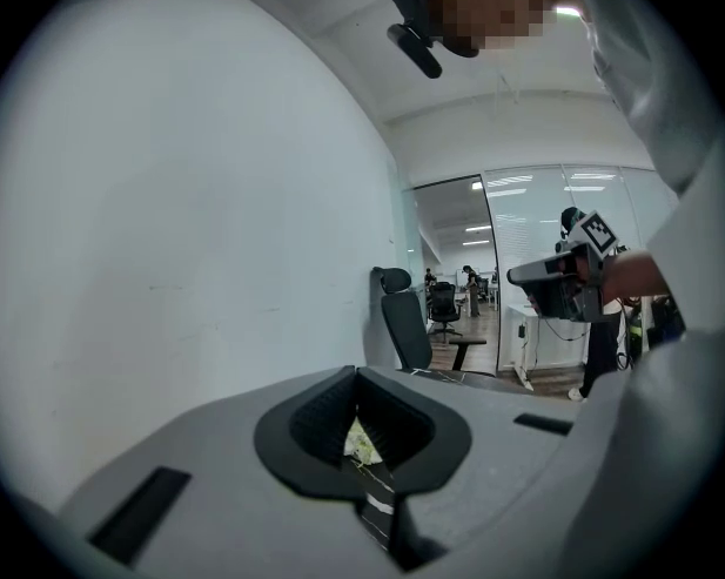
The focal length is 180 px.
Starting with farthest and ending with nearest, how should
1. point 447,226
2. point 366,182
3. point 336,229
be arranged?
1. point 447,226
2. point 366,182
3. point 336,229

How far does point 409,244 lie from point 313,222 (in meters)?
1.35

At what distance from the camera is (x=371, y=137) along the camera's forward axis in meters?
1.19

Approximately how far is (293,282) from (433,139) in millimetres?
2762

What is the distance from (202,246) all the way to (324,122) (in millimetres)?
827

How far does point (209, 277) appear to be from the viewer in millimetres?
312

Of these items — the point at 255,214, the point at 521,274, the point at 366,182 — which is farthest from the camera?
the point at 366,182

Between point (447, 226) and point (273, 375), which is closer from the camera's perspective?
point (273, 375)

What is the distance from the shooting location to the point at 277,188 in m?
0.47

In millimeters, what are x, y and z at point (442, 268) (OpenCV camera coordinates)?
(1916, -499, 4044)

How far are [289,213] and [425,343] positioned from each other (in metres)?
1.06

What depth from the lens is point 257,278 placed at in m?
0.42

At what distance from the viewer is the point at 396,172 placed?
171.5 cm

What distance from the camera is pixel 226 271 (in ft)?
1.13

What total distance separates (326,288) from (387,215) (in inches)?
36.92

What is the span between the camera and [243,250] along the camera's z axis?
1.261 feet

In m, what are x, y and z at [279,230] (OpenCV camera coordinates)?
(-0.246, -0.174, 0.478)

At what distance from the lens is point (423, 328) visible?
116.0cm

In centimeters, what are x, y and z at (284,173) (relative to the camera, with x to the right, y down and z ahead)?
(-25.2, -38.1, 48.5)

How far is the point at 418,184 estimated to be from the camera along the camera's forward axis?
2.08 metres

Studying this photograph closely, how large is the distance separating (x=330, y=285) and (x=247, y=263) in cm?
34.4

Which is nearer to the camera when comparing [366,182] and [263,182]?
[263,182]

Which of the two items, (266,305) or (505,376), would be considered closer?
(266,305)
